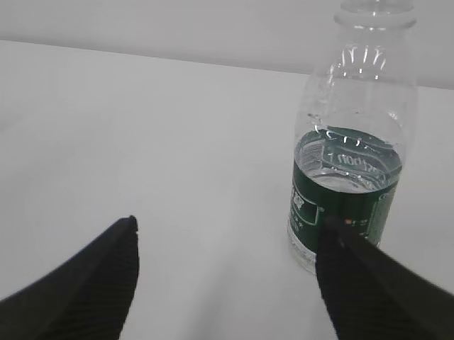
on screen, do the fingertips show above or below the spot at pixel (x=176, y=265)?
above
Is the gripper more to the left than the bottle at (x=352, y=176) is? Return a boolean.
true
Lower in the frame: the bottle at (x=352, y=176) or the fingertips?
the fingertips
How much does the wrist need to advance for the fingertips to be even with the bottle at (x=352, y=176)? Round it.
2 in
